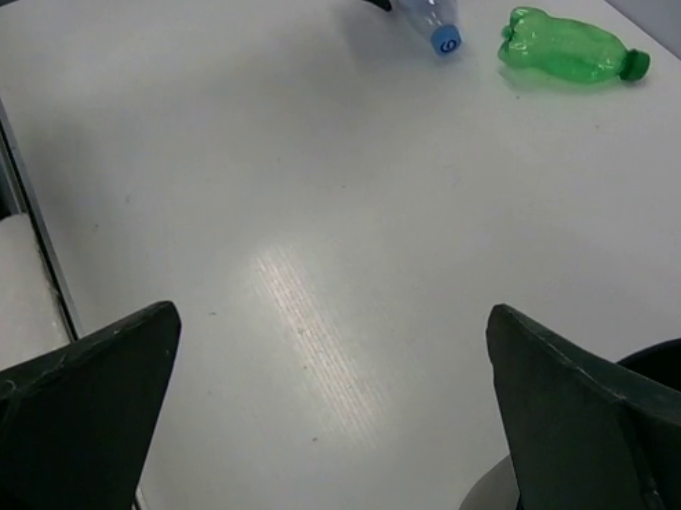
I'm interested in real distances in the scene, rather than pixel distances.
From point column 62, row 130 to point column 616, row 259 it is 24 inches.
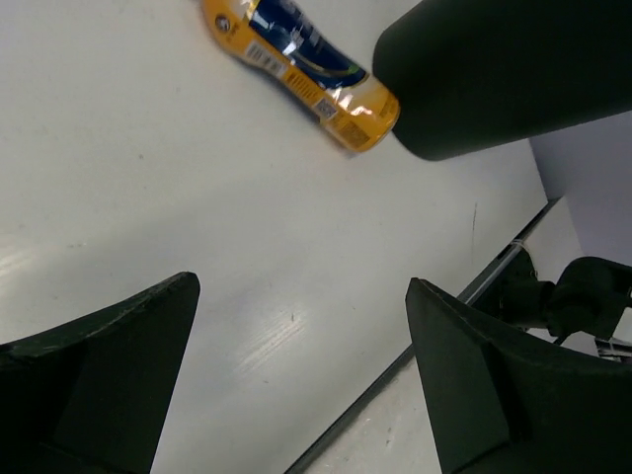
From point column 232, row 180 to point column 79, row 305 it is 6 inches.
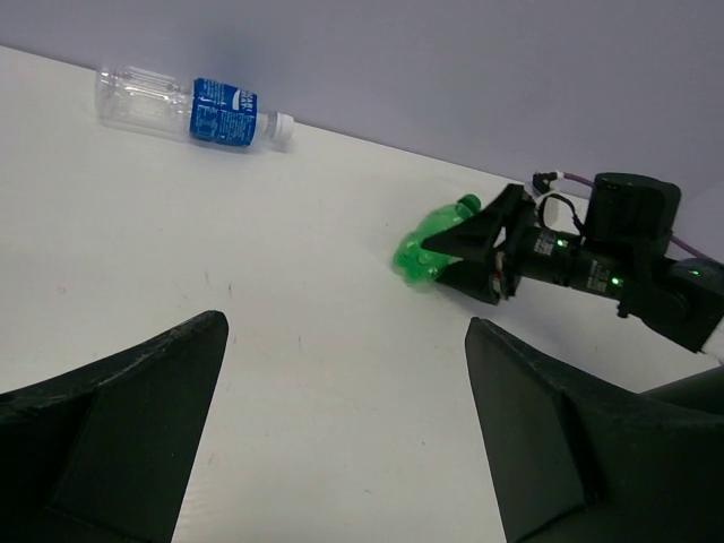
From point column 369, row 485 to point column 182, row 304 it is 10 inches.
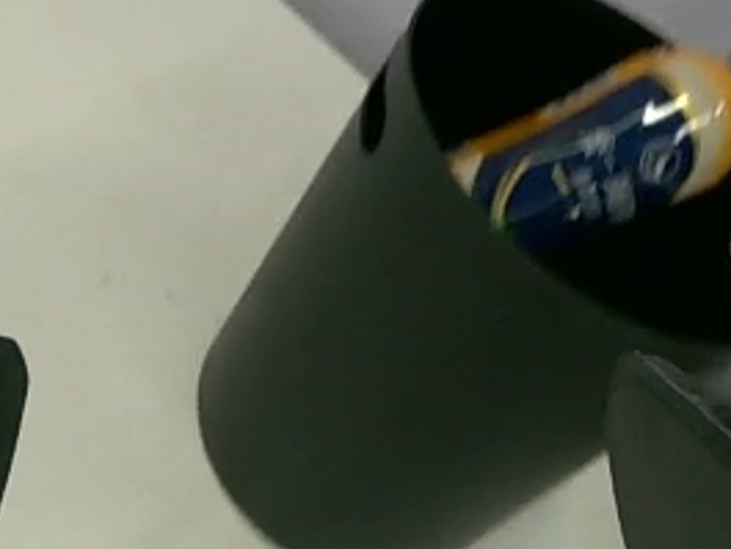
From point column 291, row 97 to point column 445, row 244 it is 15 inches.
